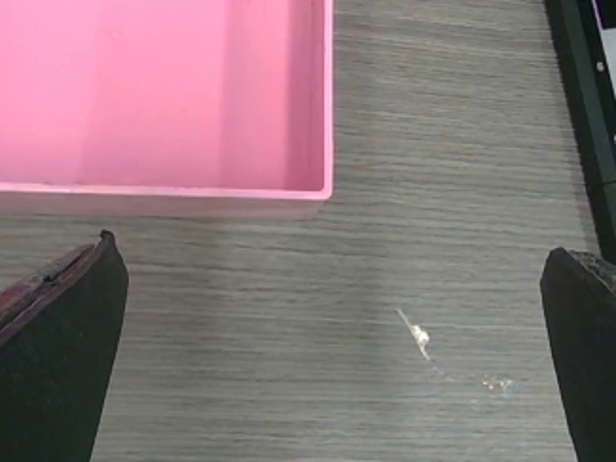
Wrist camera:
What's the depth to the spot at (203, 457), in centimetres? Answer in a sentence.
The spot at (203, 457) appears at a camera distance of 28.7 centimetres.
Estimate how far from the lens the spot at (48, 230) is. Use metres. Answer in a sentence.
The spot at (48, 230) lies at roughly 0.291 metres from the camera.
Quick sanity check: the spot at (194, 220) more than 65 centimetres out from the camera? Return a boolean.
false
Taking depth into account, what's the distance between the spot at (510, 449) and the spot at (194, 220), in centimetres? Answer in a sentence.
A straight line from the spot at (510, 449) to the spot at (194, 220) would be 15.3 centimetres long.
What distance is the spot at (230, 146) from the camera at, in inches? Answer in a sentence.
The range from the camera to the spot at (230, 146) is 11.7 inches.
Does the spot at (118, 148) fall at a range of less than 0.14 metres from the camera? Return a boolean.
false
